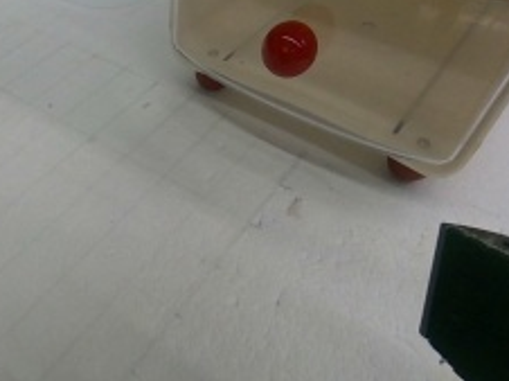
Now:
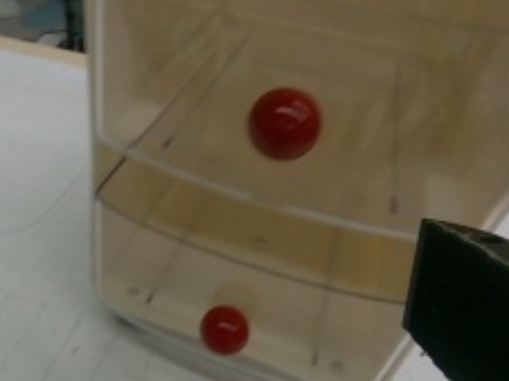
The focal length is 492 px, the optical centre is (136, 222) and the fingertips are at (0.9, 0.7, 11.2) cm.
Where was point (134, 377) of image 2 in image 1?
[197, 134]
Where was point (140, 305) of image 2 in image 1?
[217, 61]
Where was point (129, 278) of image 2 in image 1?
[210, 41]
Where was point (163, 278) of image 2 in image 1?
[245, 44]
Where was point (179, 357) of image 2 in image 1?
[248, 124]
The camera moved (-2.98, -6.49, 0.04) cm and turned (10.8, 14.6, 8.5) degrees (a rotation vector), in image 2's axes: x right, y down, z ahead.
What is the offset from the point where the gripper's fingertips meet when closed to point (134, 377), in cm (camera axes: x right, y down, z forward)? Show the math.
Match in image 1: (197, 134)
Lens distortion: small
With the camera's turn undone = (197, 134) rotated by (-10.8, -14.6, -8.5) degrees = (64, 229)
Disparity in y = 229 − 377 = -148 px
Pixels from centre = 229 − 222 = 7 px
Depth = (focal length × move down − pixels from centre × move ahead) / disparity = (492 × (-6.49) − 7 × 0.04) / (-148) = (-3193.08 − 0.28) / (-148) = -3193.36 / (-148) = 21.6 cm
Right of the camera = (x − centre x) × depth / focal length = (134 − 136) × 21.6 / 492 = -0.1 cm
Down from the camera = (y − centre y) × depth / focal length = (377 − 222) × 21.6 / 492 = 6.8 cm
Offset = (right, down, depth) − fingertips = (-0.1, 6.8, 21.6) − (0.9, 0.7, 11.2) = (-1.0, 6.1, 10.4) cm
Would closing now pinch that exact spot? no
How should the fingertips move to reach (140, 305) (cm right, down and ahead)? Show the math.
Match in image 1: (217, 61)
Lens distortion: small
With the camera's turn undone = (217, 61) rotated by (-10.8, -14.6, -8.5) degrees = (73, 159)
Disparity in y = 159 − 305 = -146 px
Pixels from centre = 159 − 222 = -63 px
Depth = (focal length × move down − pixels from centre × move ahead) / disparity = (492 × (-6.49) − (-63) × 0.04) / (-146) = (-3193.08 − (-2.52)) / (-146) = -3190.56 / (-146) = 21.9 cm
Right of the camera = (x − centre x) × depth / focal length = (140 − 136) × 21.9 / 492 = 0.2 cm
Down from the camera = (y − centre y) × depth / focal length = (305 − 222) × 21.9 / 492 = 3.7 cm
Offset = (right, down, depth) − fingertips = (0.2, 3.7, 21.9) − (0.9, 0.7, 11.2) = (-0.7, 3.0, 10.7) cm
Would closing now pinch that exact spot? no
